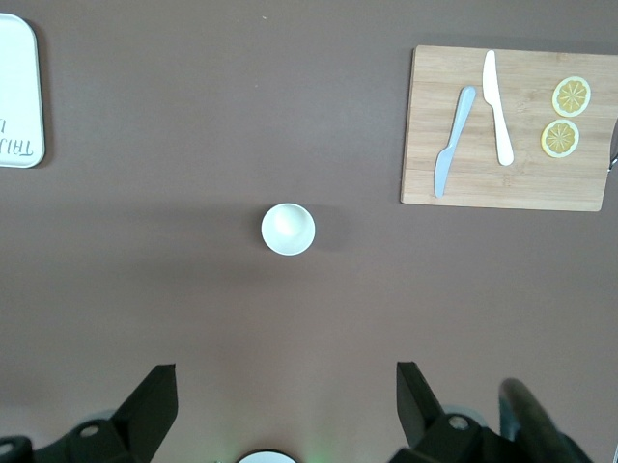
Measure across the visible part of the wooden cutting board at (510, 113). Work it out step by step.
True size ≈ 23.9 cm
Edge pixels: (506, 207), (514, 50)
Apparent size = √((514 − 506)² + (207 − 50)²) = 157 px
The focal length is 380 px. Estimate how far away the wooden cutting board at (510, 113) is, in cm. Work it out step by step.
Depth = focal length × true size ÷ apparent size = 380 × 23.9 ÷ 157 = 57.8 cm
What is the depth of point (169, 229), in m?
0.61
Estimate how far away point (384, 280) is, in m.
0.64
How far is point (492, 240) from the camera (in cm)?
62.4
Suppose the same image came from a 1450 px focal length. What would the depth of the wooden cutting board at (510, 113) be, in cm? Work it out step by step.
Depth = focal length × true size ÷ apparent size = 1450 × 23.9 ÷ 157 = 220.7 cm
